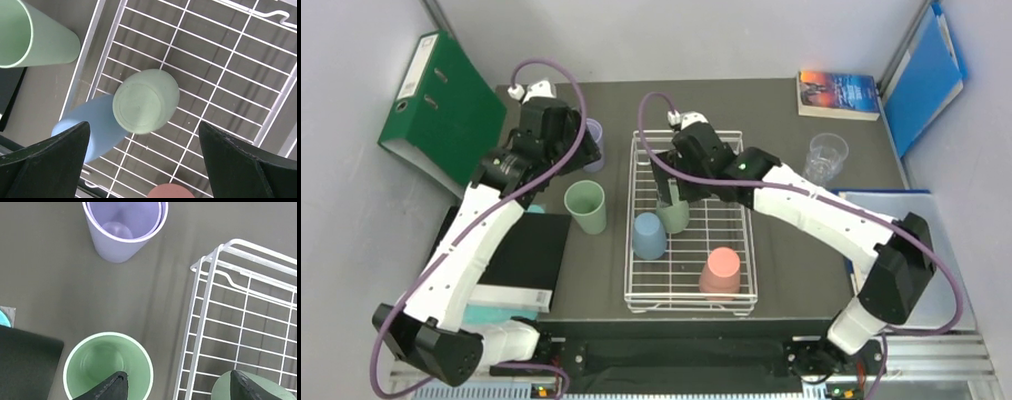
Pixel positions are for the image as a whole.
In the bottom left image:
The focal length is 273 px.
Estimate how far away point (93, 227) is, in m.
0.271
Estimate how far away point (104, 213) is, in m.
0.354
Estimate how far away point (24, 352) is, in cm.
35.3
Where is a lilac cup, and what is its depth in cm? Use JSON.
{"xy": [124, 213], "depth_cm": 36.0}
